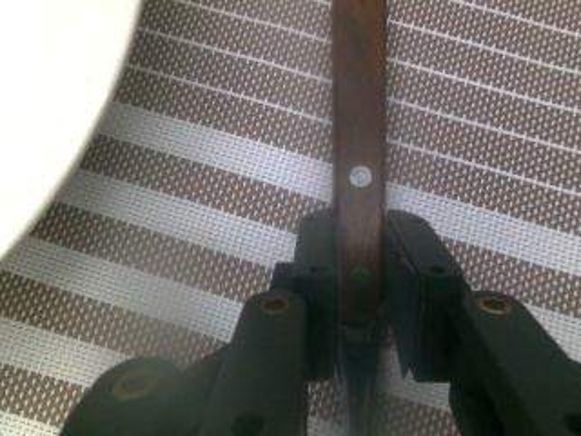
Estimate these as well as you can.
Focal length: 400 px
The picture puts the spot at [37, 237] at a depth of 11.7 cm.
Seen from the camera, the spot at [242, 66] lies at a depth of 12.0 cm.
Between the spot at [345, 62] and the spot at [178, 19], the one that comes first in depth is the spot at [345, 62].
